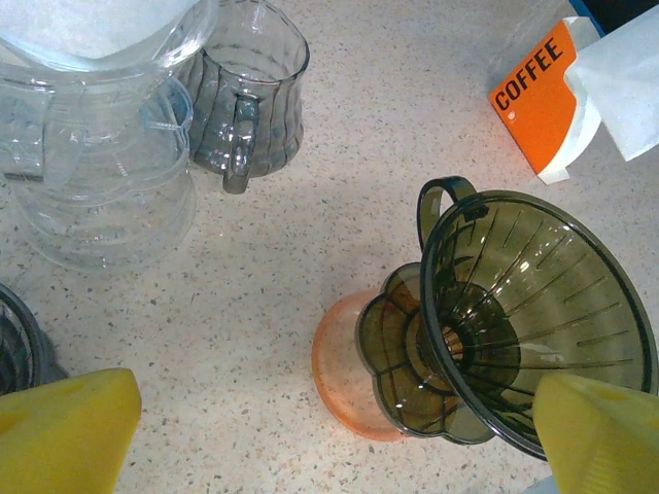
[INFO] the orange box @ (541, 103) left or right of hand: right
[INFO] the orange box @ (541, 103) approach depth from the gripper tips (cm): 38.9
[INFO] Fingers up or down in cam image for the orange box @ (541, 103): up
